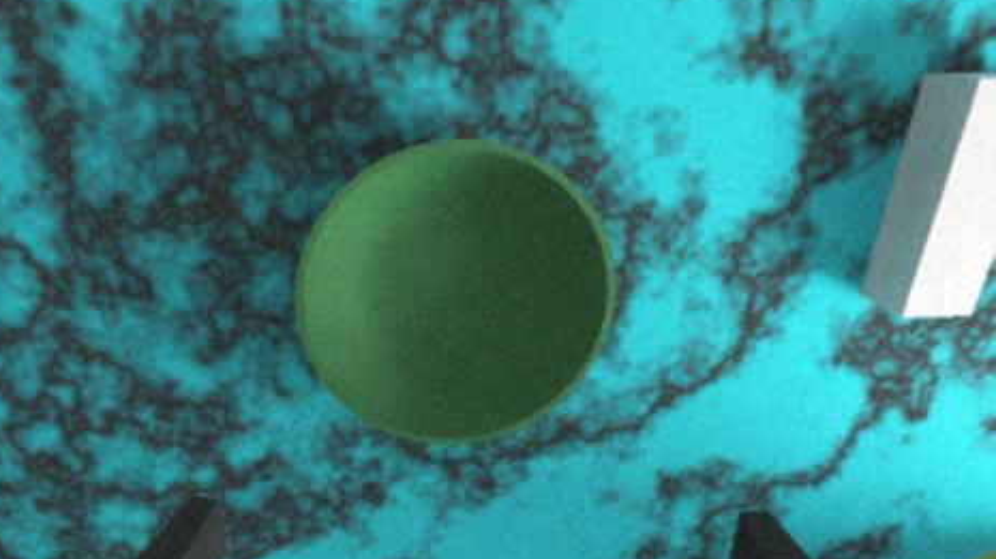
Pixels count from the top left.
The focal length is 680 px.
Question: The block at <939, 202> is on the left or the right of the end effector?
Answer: Going by the photo, right.

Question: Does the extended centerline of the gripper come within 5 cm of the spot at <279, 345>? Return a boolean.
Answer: false

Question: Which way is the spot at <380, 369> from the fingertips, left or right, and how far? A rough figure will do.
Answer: 4 cm to the left to line up with the spot at <380, 369>.

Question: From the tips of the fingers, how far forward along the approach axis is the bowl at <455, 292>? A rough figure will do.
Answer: It's 14 cm.

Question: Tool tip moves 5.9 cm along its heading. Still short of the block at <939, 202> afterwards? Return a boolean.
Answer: true

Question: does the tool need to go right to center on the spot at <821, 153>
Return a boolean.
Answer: true

